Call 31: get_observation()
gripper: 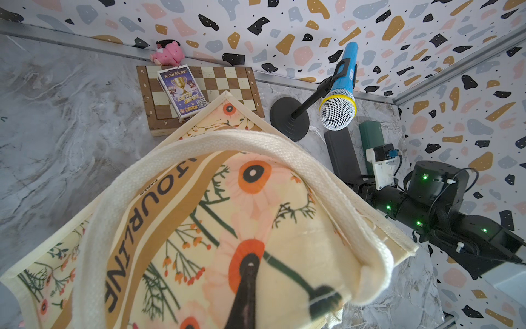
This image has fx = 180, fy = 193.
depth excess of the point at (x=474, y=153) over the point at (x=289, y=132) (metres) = 0.095
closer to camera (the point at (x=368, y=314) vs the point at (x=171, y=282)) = point at (x=171, y=282)
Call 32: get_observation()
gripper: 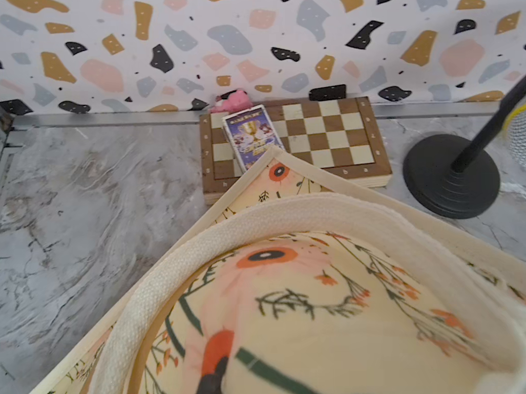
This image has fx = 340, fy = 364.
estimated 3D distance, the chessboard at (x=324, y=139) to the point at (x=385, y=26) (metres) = 0.148
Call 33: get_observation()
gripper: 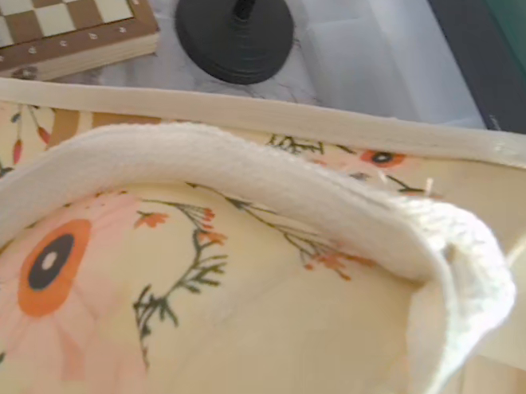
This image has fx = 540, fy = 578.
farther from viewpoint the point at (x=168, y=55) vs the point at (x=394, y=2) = point at (x=394, y=2)
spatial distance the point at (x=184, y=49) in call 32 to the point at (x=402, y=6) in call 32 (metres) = 0.270
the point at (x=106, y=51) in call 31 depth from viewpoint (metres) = 0.356
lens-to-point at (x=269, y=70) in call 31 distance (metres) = 0.506
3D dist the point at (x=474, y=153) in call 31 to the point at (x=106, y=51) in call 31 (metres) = 0.989
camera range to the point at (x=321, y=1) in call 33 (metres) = 0.540
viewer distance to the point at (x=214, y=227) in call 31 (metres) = 0.118
